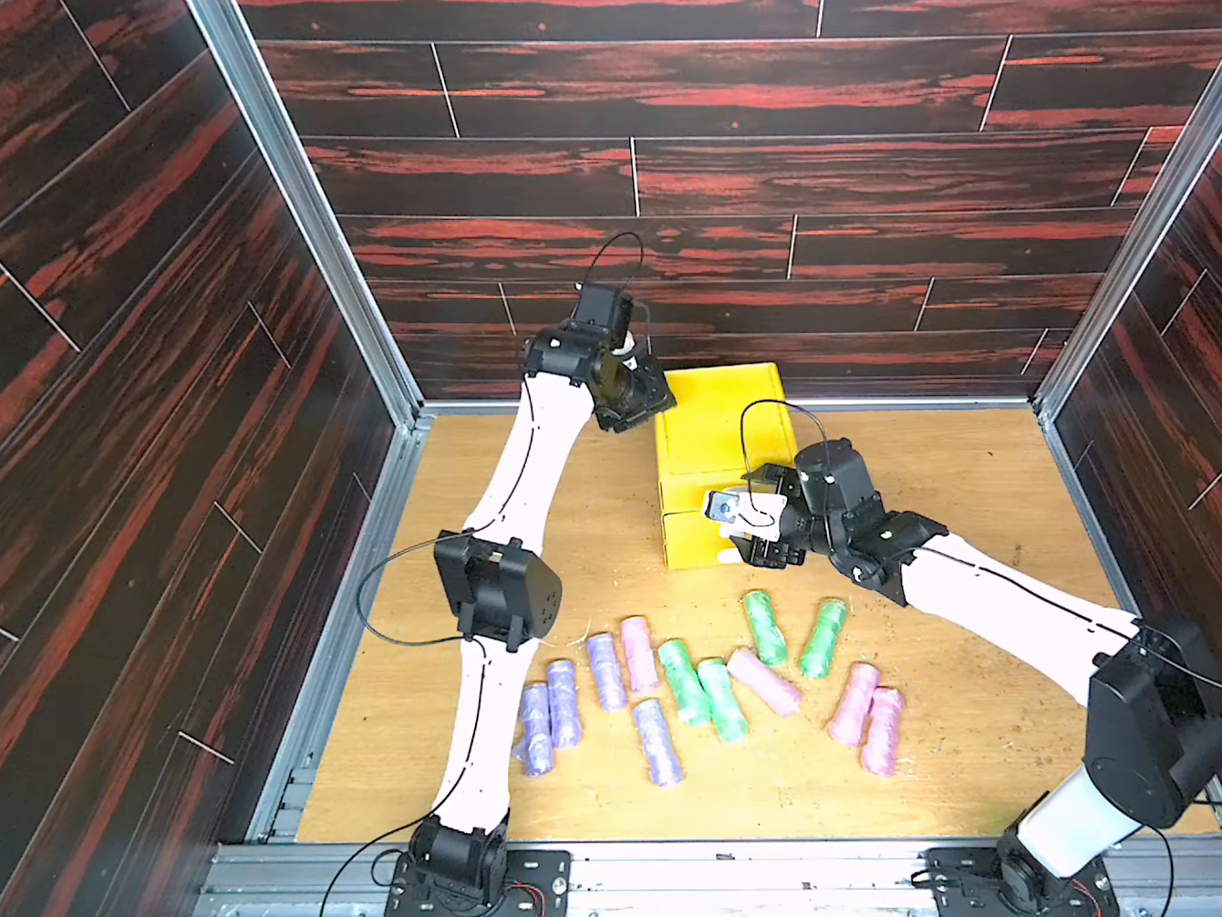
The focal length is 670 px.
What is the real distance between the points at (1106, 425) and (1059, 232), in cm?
32.5
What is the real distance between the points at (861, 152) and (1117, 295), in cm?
49.5
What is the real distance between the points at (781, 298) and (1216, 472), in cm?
62.8
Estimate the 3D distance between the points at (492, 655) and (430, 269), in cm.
66.2
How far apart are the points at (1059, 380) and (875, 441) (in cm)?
34.5
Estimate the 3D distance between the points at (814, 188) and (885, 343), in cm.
33.2
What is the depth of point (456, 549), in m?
0.596
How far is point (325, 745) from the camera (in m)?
0.863
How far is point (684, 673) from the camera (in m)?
0.889
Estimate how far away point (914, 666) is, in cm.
92.4
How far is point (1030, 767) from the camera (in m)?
0.840
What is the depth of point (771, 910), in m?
0.736
